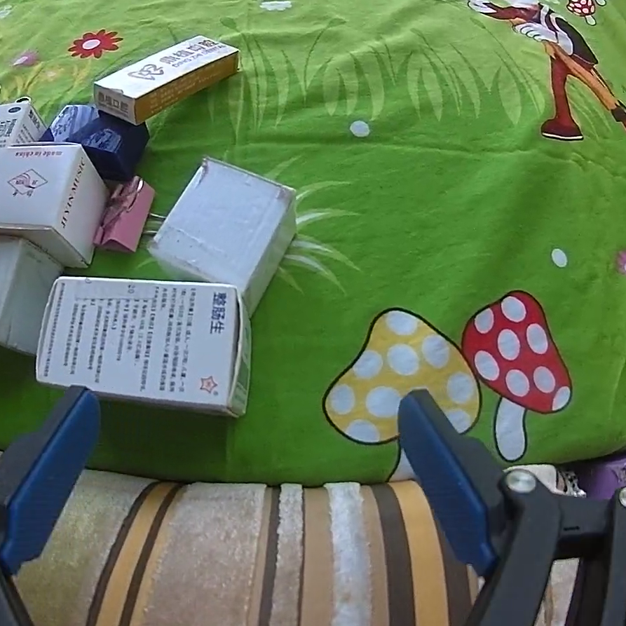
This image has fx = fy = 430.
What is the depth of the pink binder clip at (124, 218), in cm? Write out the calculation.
Real span ≈ 3.5 cm
Edges: (113, 250), (139, 177)
Span in the image = √((139 - 113)² + (250 - 177)²) = 77 px
Depth = focal length · real span / span in the image = 430 · 3.5 / 77 = 19.5 cm
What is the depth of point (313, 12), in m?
0.25
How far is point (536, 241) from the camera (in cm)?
17.9
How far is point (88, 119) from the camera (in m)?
0.20
